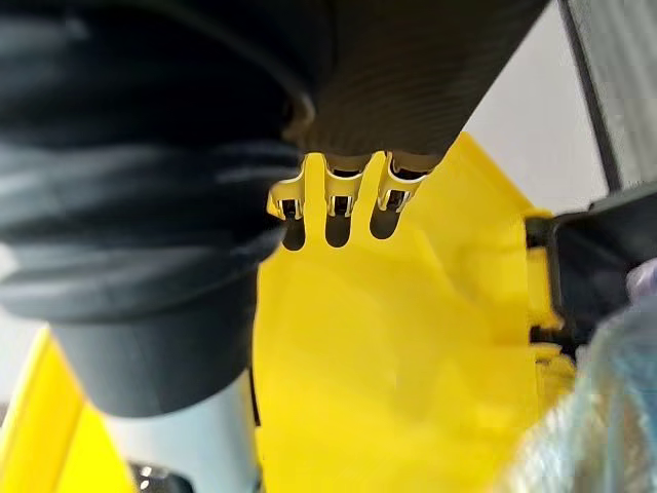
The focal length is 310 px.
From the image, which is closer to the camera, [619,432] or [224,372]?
[224,372]

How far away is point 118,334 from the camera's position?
49 millimetres

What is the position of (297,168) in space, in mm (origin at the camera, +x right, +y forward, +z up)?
(-5, 64, 19)

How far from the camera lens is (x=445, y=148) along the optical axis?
0.087 metres

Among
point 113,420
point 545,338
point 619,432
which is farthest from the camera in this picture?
point 545,338

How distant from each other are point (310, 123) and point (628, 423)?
150 mm

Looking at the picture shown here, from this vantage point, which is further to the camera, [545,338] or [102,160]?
[545,338]

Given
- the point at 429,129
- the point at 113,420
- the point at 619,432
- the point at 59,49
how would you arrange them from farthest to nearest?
the point at 619,432
the point at 429,129
the point at 113,420
the point at 59,49

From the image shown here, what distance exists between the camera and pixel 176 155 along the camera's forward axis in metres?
0.043

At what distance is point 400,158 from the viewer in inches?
4.12

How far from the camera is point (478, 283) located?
299 millimetres

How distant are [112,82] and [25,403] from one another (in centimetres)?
15.4

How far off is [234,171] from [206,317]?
26 mm

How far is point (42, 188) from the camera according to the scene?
0.040m

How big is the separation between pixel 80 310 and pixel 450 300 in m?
0.283

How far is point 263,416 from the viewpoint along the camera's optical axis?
18.4 centimetres

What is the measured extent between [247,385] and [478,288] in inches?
11.26

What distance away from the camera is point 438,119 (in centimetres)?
7.4

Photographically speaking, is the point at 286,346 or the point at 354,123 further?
the point at 286,346

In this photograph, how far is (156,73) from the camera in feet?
0.122

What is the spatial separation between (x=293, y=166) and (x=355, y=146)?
0.102 feet

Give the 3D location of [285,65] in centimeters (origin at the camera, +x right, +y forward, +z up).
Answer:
(-0.5, 4.5, 2.8)

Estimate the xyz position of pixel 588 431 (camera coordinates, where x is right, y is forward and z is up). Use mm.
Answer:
(104, 118, -67)
